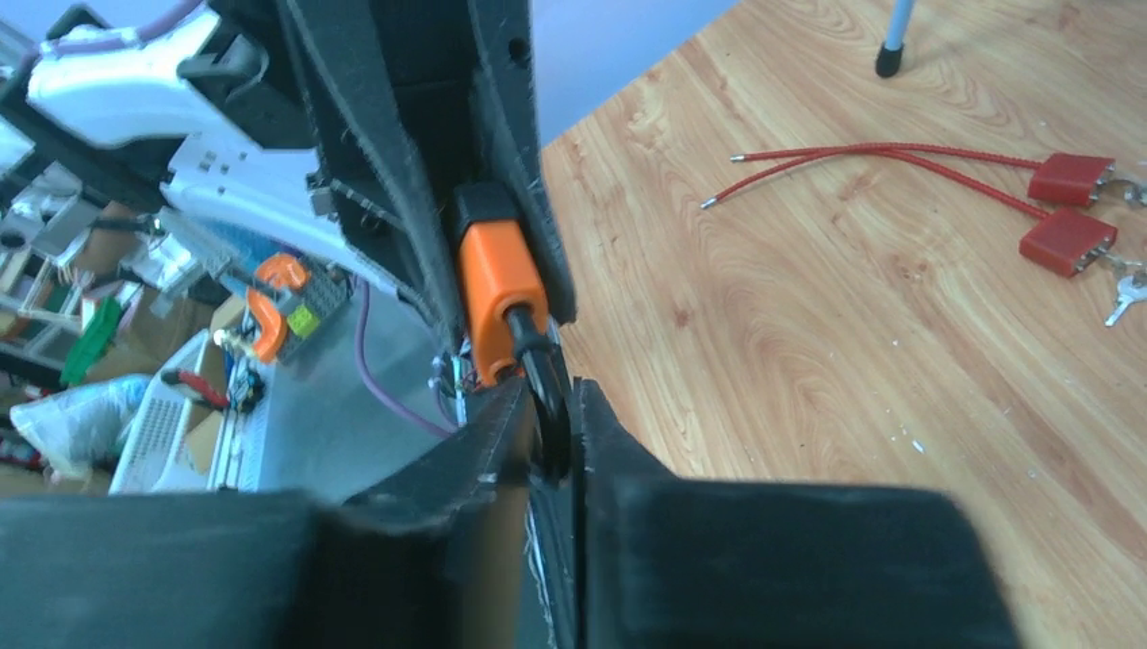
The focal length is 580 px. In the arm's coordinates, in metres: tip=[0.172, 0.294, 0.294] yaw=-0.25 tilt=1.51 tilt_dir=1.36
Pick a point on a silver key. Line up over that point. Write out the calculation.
Silver key: at (1132, 284)
Spot straight below the gripper: (544, 391)
Error right in the image ≈ 0.206 m
Error up in the image ≈ 0.131 m
Image right, in the arm's axes = (cos(yaw), sin(yaw)) = (cos(-0.25), sin(-0.25)) = (0.969, -0.247)
Image up, in the arm's axes = (-sin(yaw), cos(yaw)) = (0.247, 0.969)
Move = error right * image right + error up * image up = 0.206 * (0.969, -0.247) + 0.131 * (0.247, 0.969) = (0.232, 0.076) m
Goal = tip + move = (0.172, 0.294) + (0.232, 0.076) = (0.404, 0.370) m
Length of the move = sqrt(0.232^2 + 0.076^2) = 0.244 m
Lined up already (within 0.02 m)? 0.244 >= 0.02, so no
